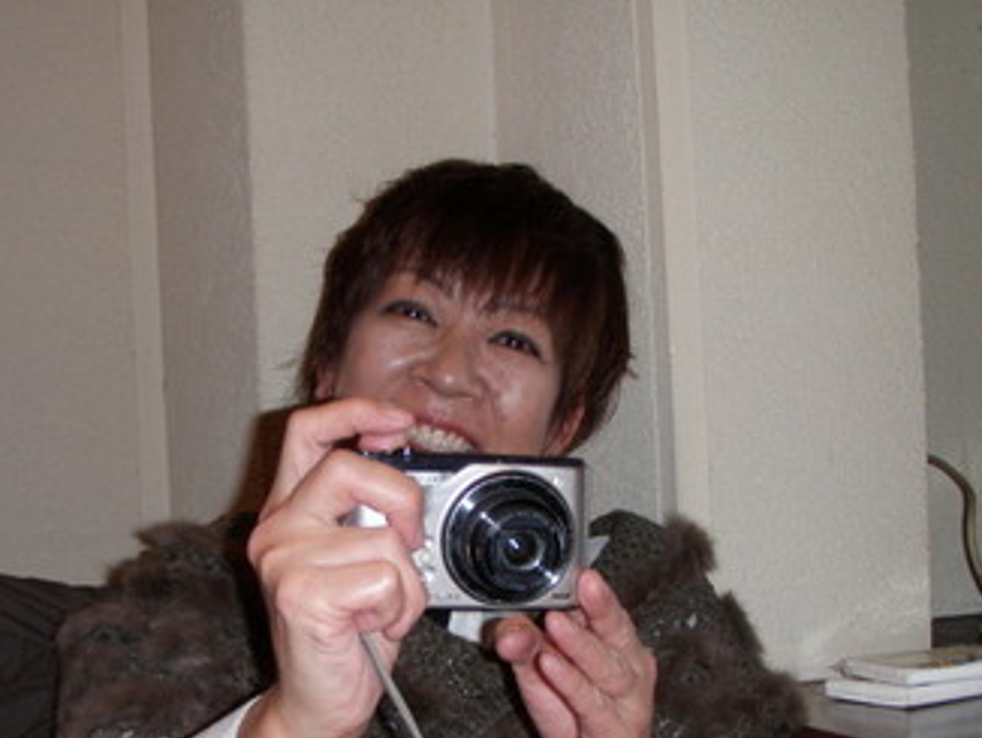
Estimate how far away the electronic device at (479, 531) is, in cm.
73.3
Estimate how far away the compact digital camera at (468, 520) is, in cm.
73.3
